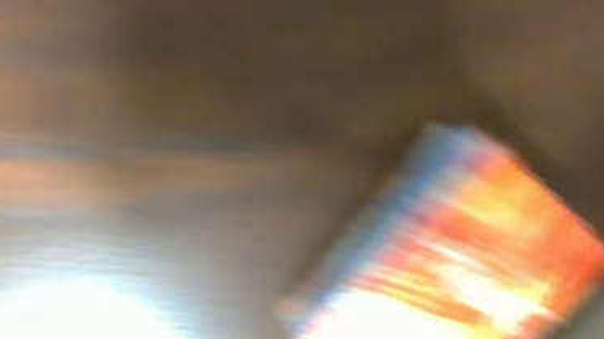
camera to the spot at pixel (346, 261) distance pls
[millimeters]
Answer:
164 millimeters
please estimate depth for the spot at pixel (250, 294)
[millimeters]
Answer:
167 millimeters
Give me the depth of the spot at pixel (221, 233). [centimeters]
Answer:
16.4 centimeters
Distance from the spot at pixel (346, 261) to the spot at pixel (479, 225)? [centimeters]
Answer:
3.9 centimeters
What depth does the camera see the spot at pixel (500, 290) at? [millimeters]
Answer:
154 millimeters
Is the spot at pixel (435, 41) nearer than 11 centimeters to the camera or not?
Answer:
nope
